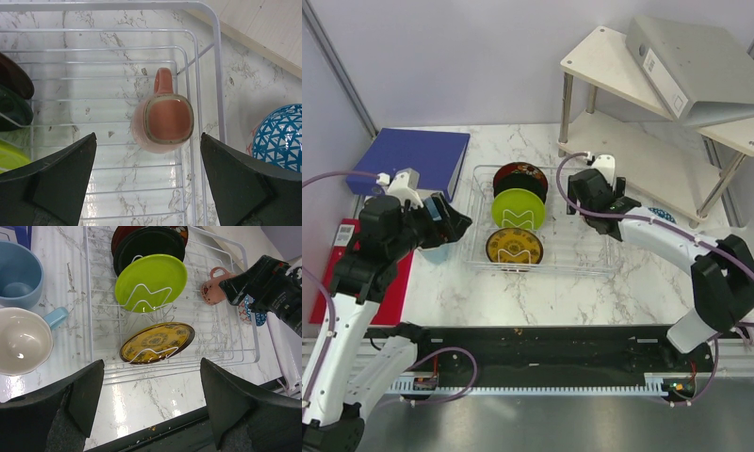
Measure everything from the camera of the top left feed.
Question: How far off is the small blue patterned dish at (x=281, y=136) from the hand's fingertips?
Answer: 214 millimeters

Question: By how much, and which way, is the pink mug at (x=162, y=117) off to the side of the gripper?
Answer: Right: 13 millimeters

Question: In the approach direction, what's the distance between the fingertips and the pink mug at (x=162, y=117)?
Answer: 17 millimeters

